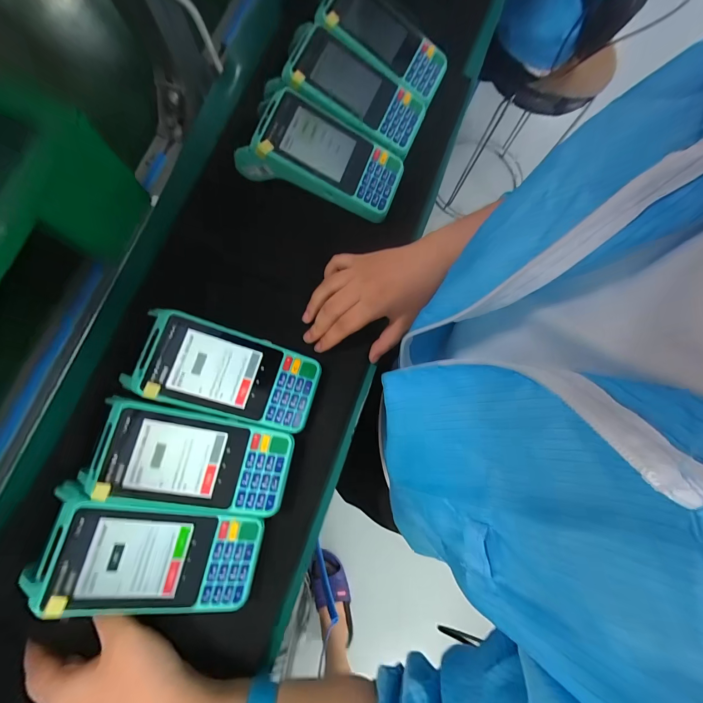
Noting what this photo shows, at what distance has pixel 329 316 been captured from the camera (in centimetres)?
30.2

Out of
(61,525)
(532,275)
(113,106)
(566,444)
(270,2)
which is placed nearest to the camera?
(566,444)

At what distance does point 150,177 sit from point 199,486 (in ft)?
1.22

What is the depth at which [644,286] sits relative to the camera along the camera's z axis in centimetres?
16.7

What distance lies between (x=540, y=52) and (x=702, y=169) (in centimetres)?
83.3

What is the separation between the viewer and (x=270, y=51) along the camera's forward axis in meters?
0.44

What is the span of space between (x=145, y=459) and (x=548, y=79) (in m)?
1.10

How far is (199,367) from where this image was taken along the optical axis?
0.899 feet

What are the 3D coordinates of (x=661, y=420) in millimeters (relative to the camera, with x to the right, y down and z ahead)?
(112, 25, 113)

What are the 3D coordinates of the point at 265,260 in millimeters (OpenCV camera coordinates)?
(-140, -148, 514)

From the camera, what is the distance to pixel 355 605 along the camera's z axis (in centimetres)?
94.5

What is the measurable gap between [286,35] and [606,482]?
61.7cm

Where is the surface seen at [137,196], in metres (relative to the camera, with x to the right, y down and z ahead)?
(-0.233, -0.168, 0.344)

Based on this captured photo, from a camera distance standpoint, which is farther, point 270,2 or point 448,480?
point 270,2

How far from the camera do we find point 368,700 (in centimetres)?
25.5

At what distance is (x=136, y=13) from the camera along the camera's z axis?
11.47 inches

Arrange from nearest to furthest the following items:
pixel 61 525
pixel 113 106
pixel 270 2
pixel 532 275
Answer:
pixel 532 275
pixel 61 525
pixel 270 2
pixel 113 106

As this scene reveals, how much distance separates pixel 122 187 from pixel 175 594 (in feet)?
1.25

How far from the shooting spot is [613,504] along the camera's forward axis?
13.7 centimetres

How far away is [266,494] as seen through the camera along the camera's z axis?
275 mm

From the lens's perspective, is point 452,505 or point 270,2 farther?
point 270,2

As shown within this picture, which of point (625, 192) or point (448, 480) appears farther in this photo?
point (448, 480)

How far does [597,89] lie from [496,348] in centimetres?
97.6
